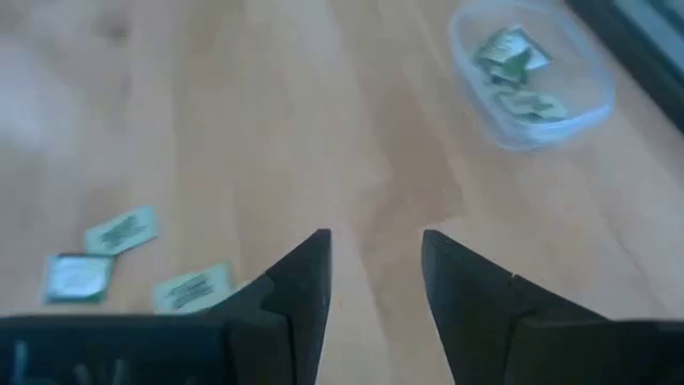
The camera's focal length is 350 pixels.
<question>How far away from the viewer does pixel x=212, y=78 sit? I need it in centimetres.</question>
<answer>Around 36.0 centimeters</answer>
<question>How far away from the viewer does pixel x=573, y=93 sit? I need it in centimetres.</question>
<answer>Around 30.7 centimeters</answer>
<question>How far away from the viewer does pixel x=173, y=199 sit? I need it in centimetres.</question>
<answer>Around 30.0 centimeters</answer>
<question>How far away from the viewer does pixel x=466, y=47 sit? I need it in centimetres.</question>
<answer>Around 33.6 centimeters</answer>
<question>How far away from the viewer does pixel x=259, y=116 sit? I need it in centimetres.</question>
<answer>Around 33.2 centimeters</answer>
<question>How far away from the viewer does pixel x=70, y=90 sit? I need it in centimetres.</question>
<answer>Around 37.2 centimeters</answer>
